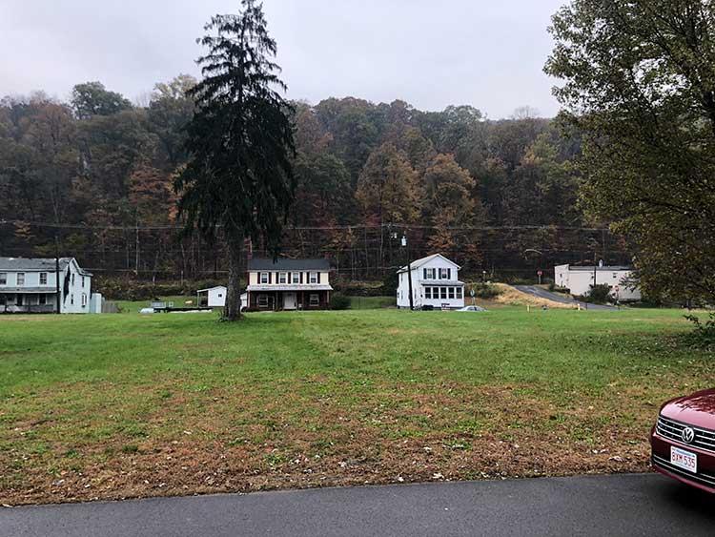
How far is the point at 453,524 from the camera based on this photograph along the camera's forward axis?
3938 millimetres

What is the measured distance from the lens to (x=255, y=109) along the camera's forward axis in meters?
24.8

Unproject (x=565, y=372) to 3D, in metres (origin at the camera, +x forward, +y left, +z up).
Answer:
(10.21, -4.15, -2.07)

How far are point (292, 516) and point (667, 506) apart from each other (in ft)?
10.1

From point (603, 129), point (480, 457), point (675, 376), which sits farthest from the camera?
point (603, 129)

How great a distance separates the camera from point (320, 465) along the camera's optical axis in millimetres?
5164

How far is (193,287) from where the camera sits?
70188mm

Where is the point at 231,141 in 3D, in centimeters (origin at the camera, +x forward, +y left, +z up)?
(2467, 608, 610)

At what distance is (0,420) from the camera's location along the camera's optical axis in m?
7.04

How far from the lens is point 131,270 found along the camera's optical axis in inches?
3004

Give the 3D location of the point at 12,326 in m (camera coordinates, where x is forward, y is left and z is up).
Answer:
(22.23, 14.94, -2.52)

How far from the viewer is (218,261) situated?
257 ft

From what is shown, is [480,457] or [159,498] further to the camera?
[480,457]

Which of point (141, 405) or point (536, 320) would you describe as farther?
point (536, 320)

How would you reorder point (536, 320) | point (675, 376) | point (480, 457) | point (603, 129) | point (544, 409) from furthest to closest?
point (536, 320) > point (603, 129) > point (675, 376) > point (544, 409) > point (480, 457)

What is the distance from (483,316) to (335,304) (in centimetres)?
3215

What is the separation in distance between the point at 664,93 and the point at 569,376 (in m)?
8.54

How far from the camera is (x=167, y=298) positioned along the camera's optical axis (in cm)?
6694

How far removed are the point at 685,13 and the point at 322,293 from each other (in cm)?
4858

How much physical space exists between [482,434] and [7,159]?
93.4 meters

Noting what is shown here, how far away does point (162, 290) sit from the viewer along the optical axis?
70125mm

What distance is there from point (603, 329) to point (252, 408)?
15.5 m
